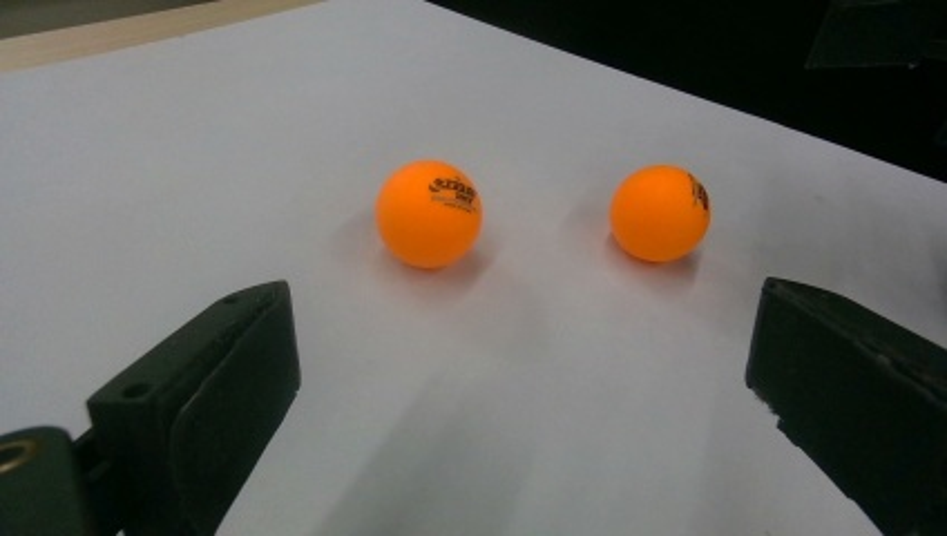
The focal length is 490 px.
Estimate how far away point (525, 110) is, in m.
0.304
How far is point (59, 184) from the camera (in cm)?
19.8
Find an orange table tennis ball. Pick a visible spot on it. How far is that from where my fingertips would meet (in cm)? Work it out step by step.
Where the fingertips would meet: at (515, 300), depth ≈ 11.4 cm
Orange table tennis ball: at (429, 213), depth ≈ 16.5 cm
Ahead = object depth − fingertip depth = 16.5 − 11.4 = 5.1 cm
Right of the fingertips ≈ -2.4 cm
Down from the fingertips ≈ -2.6 cm
Total distance = √(ahead² + right² + down²) = √(5.1² + (-2.4)² + (-2.6)²) = 6.2 cm
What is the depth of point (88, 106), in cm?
24.1
